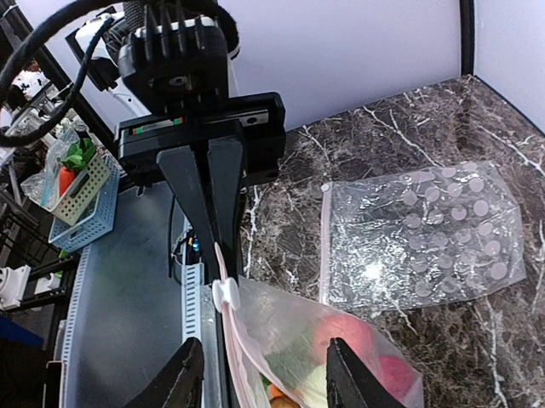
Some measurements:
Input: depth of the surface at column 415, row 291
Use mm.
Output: 377 mm
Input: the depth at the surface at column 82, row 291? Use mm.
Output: 626 mm
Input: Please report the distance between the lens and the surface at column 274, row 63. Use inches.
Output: 24.1 in
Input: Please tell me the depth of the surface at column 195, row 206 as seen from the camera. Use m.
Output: 0.144 m
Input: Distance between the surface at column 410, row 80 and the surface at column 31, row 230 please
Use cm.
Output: 321.0 cm
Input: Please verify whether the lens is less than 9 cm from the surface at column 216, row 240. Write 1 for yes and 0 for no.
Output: 0
